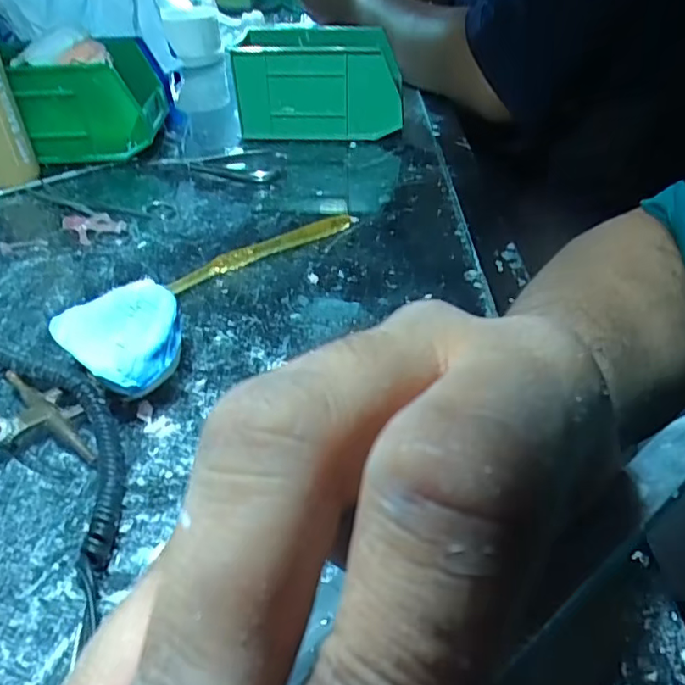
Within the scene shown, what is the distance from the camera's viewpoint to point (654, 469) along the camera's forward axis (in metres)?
0.107

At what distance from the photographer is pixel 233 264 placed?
1.313 feet

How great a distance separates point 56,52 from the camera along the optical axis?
1.653 feet

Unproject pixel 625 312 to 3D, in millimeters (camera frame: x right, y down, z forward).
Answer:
(120, -13, 244)

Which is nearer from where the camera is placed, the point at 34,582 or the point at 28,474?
the point at 34,582

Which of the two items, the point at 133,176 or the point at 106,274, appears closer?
the point at 106,274

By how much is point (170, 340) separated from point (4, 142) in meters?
0.327

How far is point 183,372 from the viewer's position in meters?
0.318

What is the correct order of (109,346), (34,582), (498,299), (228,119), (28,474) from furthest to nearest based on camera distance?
(228,119) → (498,299) → (109,346) → (28,474) → (34,582)

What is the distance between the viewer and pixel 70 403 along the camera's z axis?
0.933ft

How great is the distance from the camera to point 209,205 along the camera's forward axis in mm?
476

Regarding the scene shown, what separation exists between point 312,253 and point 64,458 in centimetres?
21.4

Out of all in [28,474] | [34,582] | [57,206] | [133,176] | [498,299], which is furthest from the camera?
[133,176]

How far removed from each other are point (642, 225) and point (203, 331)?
0.248 m

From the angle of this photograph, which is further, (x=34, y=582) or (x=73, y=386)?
(x=73, y=386)

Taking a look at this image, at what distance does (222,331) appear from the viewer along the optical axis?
0.345 meters

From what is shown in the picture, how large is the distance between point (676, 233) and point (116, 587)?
0.980ft

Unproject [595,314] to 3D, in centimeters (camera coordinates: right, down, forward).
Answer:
(10.4, -1.2, 23.6)

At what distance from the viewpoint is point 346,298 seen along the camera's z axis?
0.372 m

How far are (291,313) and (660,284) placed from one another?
203mm

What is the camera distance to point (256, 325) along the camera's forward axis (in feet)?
1.151

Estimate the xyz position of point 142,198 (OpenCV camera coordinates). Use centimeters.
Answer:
(-16.8, -12.1, 48.6)

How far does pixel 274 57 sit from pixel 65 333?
381 mm
